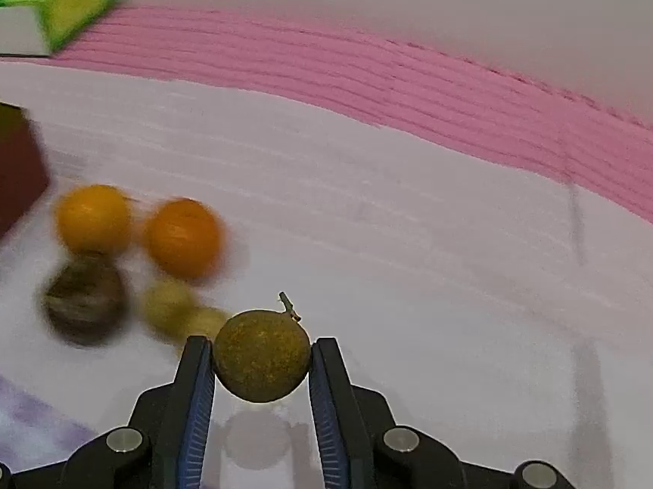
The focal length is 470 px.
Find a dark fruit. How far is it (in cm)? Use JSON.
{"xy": [260, 352], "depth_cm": 11.3}
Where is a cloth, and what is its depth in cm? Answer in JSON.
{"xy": [613, 335], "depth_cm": 19.6}
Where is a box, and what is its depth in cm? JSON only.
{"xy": [33, 14], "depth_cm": 36.2}
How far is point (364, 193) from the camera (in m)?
0.265
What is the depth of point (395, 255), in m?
0.234
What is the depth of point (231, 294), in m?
0.218
